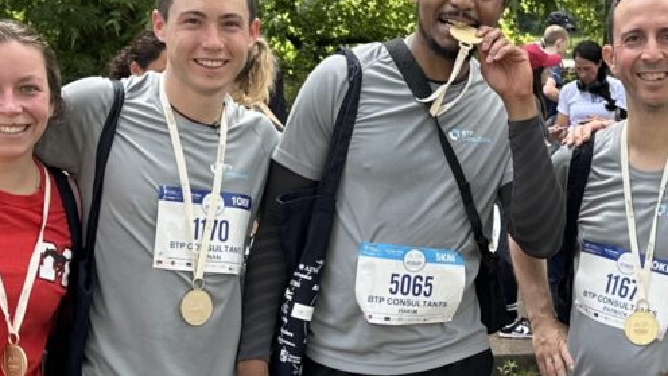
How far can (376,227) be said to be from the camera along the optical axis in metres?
2.85

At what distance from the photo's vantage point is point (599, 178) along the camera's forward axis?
307cm

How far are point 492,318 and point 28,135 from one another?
1.25 meters

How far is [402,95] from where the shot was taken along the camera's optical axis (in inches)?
114

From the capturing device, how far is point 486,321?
117 inches

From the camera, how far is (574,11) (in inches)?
718

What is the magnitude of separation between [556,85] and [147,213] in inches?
389

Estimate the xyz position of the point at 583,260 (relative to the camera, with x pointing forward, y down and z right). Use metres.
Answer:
(3.05, 0.19, 0.67)

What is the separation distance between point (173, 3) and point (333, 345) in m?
0.96

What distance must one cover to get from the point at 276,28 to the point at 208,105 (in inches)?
539

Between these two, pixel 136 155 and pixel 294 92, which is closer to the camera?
pixel 136 155

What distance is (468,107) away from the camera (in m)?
2.93

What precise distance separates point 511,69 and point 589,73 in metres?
7.35

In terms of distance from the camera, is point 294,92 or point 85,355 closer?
point 85,355

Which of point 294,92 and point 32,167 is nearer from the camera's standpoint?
point 32,167

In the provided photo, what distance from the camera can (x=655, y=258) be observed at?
9.60 ft

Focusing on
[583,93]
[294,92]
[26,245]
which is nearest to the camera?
[26,245]

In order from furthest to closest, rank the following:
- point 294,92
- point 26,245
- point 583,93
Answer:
point 294,92 > point 583,93 > point 26,245

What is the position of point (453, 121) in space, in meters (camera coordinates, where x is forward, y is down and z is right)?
(2.90, -0.17, 0.30)

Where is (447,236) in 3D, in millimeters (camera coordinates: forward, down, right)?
(2868, 122, 286)

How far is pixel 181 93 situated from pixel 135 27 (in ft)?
37.3

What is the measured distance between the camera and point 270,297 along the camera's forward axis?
114 inches

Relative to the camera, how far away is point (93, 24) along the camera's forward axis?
13859 mm
